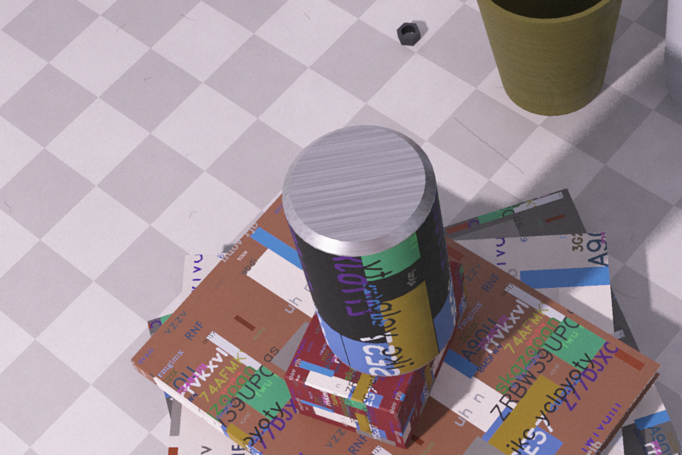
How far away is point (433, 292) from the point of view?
0.682 metres

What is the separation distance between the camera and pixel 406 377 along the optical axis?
72.8 centimetres

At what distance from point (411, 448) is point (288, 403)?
69mm

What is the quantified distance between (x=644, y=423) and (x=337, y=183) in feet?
0.764

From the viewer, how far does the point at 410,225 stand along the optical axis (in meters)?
0.631

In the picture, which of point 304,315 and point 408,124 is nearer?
point 304,315

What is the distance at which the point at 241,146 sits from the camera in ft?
3.000

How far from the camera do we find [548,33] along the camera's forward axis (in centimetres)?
81.0

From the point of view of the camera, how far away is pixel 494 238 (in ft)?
2.706

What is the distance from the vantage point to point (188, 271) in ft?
2.760

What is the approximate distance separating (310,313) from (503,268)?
0.348 feet

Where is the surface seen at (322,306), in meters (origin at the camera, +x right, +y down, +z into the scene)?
(-0.008, 0.036, 0.688)

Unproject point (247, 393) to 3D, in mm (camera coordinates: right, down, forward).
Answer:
(-48, 86, 784)

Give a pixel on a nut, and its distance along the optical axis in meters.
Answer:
(408, 29), 0.940 meters

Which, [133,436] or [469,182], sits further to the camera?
[469,182]

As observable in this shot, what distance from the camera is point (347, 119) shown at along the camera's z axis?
91.4 centimetres

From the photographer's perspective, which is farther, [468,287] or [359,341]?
[468,287]

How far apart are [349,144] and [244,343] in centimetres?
18.3
